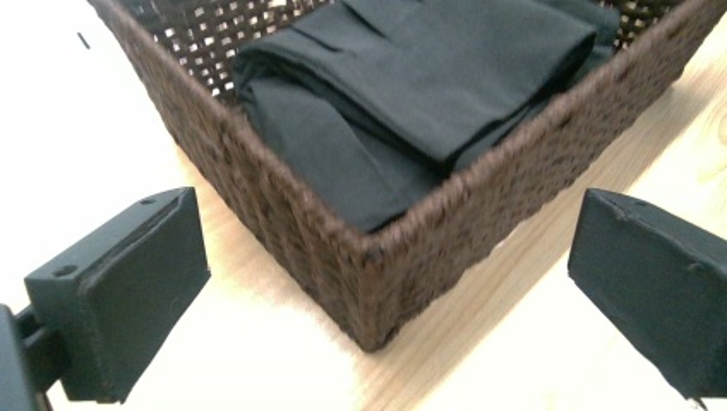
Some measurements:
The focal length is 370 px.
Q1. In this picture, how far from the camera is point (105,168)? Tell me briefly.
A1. About 11.6in.

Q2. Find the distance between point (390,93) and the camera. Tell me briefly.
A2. Maybe 10.3in.

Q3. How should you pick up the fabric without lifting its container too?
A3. Pinch only the top fold

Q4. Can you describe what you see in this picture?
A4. A brown woven basket holding folded dark cloth sits on a light wood-grain surface, with two dark gripper fingers in the foreground.

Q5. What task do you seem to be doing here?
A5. I seem to be taking folded dark cloth out of a woven basket or putting it in.

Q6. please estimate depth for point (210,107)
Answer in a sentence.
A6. The depth is 6.0in.

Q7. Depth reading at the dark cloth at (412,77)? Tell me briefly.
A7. 11.2in or so.

